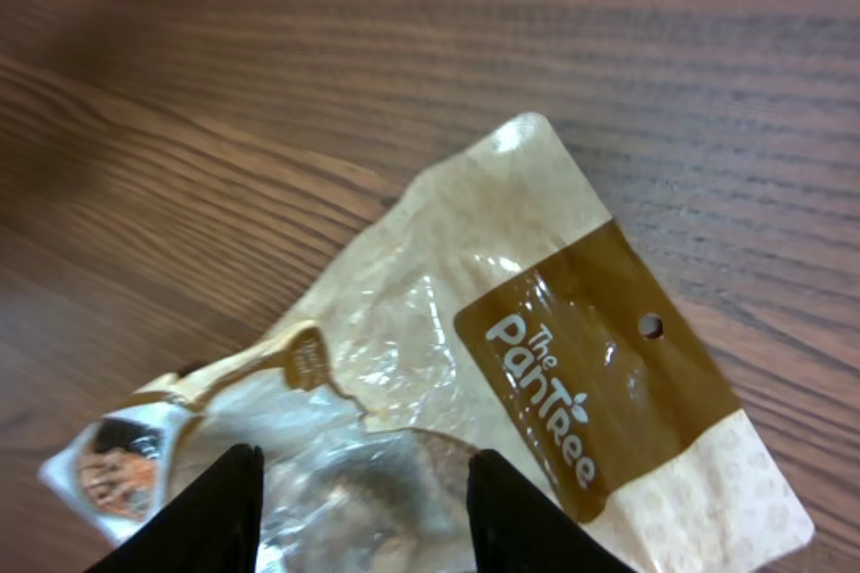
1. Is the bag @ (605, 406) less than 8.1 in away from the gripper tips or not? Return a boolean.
True
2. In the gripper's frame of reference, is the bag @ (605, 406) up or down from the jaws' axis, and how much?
1.2 in down
